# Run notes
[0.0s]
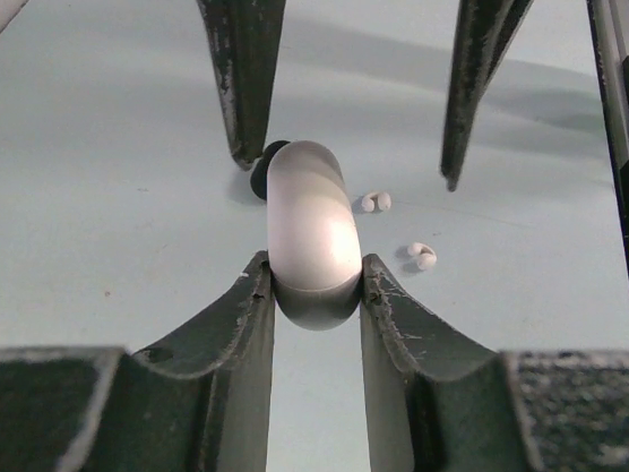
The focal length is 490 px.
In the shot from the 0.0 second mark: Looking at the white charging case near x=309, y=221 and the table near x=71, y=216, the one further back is the table.
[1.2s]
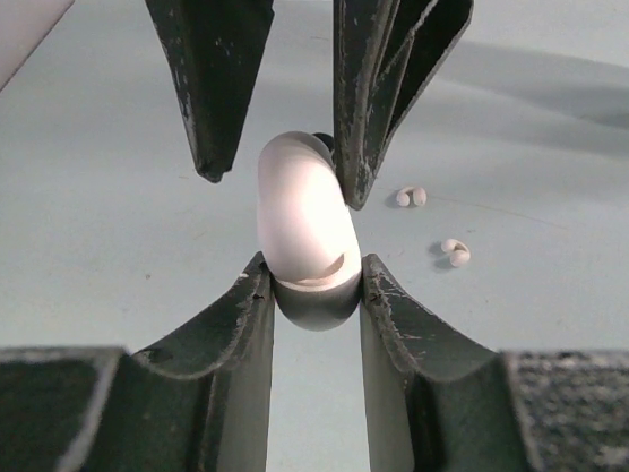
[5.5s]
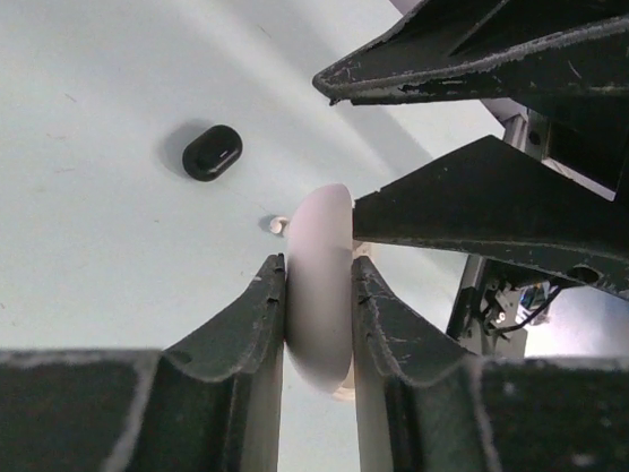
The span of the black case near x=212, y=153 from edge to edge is 3.8 cm.
